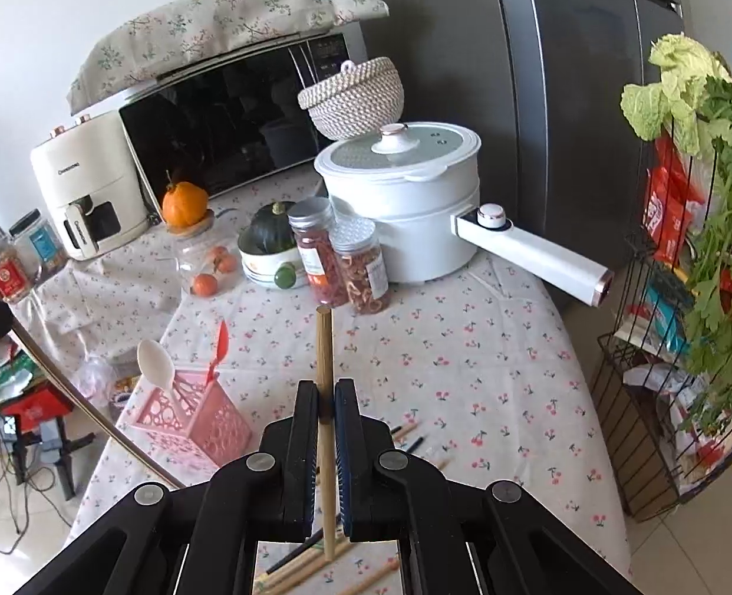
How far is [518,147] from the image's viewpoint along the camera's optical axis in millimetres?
563

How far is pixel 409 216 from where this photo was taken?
0.429 meters

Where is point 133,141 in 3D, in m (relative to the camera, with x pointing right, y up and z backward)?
(-0.403, 0.281, -0.502)

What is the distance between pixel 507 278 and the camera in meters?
0.489

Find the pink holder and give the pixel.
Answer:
(193,414)

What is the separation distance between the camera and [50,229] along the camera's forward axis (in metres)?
0.593

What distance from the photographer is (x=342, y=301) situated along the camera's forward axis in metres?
0.508

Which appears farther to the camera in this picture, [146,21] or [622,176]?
[622,176]

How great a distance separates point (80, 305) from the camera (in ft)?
2.018

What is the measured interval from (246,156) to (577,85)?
24.41 inches

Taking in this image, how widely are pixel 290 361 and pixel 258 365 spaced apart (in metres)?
0.044

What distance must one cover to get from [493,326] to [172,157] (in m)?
0.596

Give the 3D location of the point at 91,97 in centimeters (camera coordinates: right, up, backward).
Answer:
(-42.5, 32.4, -38.7)

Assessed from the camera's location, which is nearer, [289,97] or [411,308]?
[411,308]

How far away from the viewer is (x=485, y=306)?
0.459 m

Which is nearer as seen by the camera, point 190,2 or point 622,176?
point 190,2

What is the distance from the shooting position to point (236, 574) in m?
0.046

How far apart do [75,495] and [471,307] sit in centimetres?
98.5
